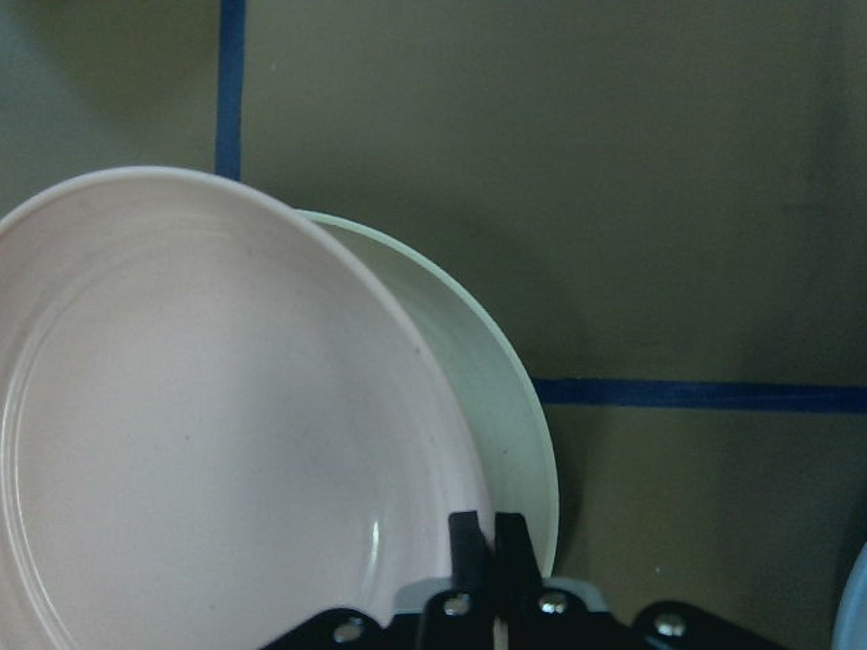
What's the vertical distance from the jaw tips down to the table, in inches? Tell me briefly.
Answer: The drop is 2.6 inches.
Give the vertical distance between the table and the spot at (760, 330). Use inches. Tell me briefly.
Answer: Its height is 0.0 inches.
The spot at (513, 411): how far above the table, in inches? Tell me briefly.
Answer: Its height is 0.6 inches.
